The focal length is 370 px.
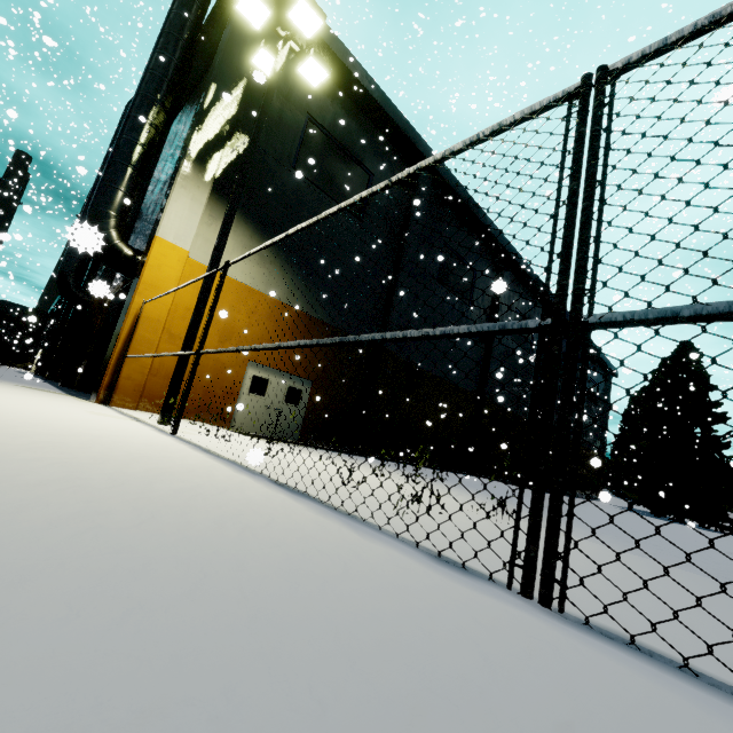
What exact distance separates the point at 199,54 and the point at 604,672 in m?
22.0

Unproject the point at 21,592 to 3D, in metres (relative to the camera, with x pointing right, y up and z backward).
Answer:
(-0.88, -0.58, -0.94)

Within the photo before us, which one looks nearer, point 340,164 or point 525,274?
point 340,164

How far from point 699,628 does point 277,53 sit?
39.9ft

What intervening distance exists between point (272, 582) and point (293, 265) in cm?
1416

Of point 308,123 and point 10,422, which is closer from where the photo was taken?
point 10,422

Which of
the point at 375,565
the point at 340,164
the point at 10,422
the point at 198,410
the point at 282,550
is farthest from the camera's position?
the point at 340,164

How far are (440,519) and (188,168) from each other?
40.7ft

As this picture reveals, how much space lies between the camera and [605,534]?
6.56 m

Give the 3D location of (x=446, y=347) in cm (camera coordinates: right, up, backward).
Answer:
(471, 112, -2169)

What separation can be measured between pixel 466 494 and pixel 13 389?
10357 millimetres

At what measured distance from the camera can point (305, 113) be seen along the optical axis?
14.7 meters

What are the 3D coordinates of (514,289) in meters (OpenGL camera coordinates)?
(11.33, 5.91, -28.00)

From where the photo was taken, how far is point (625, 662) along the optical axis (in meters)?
1.27

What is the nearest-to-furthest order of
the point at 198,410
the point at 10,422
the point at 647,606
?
the point at 647,606, the point at 10,422, the point at 198,410

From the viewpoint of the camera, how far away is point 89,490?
1870 mm

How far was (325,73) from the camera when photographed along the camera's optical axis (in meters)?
9.73

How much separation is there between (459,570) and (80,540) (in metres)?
1.66

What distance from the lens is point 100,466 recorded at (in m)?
2.47

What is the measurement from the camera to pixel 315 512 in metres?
2.52

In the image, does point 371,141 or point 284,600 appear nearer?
point 284,600

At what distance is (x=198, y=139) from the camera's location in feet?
37.4

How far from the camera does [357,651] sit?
100cm
